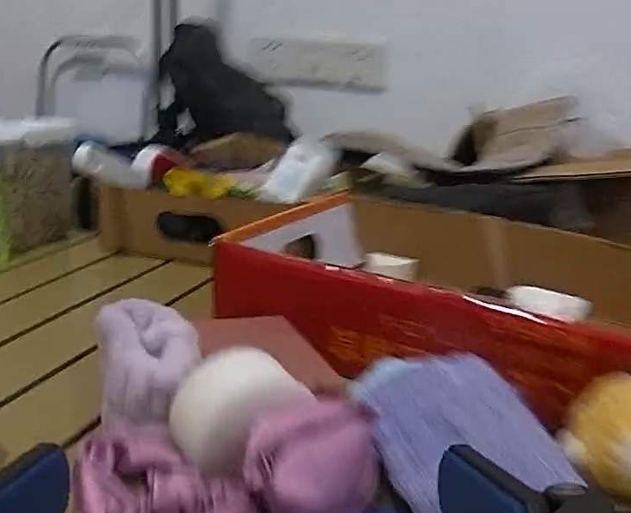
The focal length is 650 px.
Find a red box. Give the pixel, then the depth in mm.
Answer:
(429, 325), 359 mm

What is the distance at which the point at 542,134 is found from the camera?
2.394 feet

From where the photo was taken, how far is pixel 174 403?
26.4 cm

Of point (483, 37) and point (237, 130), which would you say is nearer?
point (237, 130)

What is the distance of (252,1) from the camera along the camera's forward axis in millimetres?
1142

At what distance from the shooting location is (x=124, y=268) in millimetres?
576

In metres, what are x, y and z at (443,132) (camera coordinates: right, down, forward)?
(0.221, -0.215, 1.089)

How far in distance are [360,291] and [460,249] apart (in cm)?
22.4

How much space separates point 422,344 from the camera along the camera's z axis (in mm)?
363

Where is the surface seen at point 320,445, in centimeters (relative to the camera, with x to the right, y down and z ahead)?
(0.2, 6.8, 22.7)

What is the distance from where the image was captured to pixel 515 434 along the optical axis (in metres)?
0.267

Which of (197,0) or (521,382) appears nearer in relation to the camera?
(521,382)

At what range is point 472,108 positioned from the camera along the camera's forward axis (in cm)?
106.2

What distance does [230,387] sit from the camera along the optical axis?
0.842 ft

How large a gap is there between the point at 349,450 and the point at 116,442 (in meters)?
0.091

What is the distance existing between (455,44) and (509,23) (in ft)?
0.336

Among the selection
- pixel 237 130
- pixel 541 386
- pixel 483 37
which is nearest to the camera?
pixel 541 386

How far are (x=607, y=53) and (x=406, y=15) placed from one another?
0.348 metres
